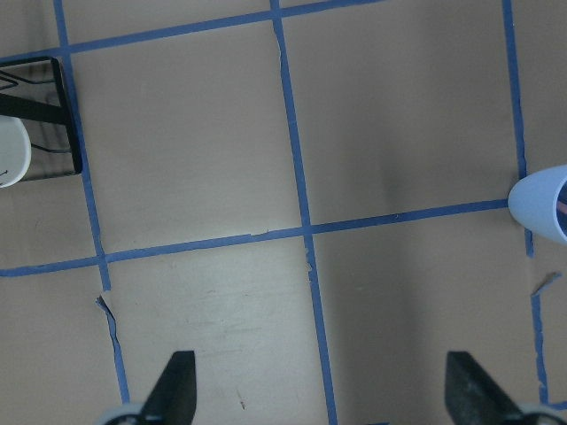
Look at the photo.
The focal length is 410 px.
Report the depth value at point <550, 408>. Its depth is about 461mm.
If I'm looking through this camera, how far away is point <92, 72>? Around 451mm.
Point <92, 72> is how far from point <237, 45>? Just about 163mm.
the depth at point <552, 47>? It's roughly 428mm from the lens.
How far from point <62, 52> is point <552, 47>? Roughly 525mm.
